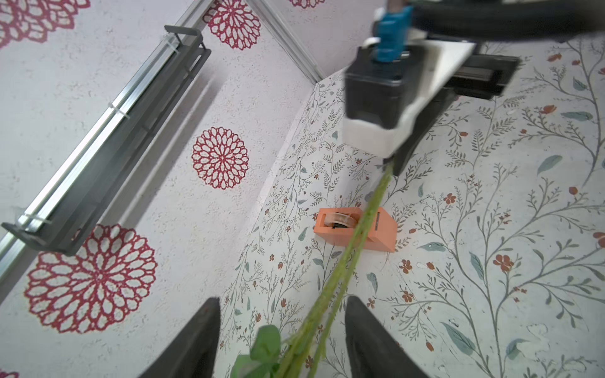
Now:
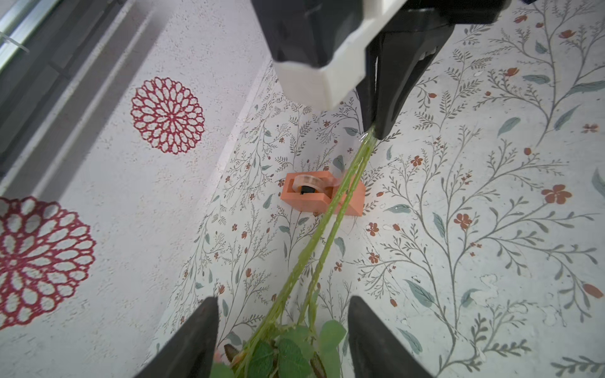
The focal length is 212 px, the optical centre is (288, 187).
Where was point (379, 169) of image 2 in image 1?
[411, 206]
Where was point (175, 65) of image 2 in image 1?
[227, 116]
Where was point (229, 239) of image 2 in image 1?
[267, 269]
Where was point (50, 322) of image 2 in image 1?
[118, 331]
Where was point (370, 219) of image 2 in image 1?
[403, 256]
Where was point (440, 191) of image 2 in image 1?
[476, 230]
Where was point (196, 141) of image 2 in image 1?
[240, 177]
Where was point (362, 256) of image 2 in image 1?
[395, 294]
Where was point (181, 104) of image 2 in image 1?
[230, 147]
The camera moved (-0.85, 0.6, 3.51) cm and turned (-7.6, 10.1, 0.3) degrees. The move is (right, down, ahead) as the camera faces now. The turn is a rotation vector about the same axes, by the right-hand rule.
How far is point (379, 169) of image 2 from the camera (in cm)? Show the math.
In image 1: (411, 206)
Lens distortion: small
With the camera's turn undone = (411, 206) rotated by (7.6, -10.1, -0.3) degrees = (365, 177)
Parallax in x = 365 − 379 = -14 px
Pixels from centre = 365 − 288 = 77 px
Depth = (focal length × move right − pixels from centre × move ahead) ÷ parallax = (212 × (-0.85) − 77 × 3.51) ÷ (-14) = (-180.2 − 270.27) ÷ (-14) = -450.47 ÷ (-14) = 32.2 cm
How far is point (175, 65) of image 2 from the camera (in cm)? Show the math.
In image 1: (227, 116)
Lens distortion: small, but non-square pixels can throw off triangulation
Depth ≈ 50.7 cm
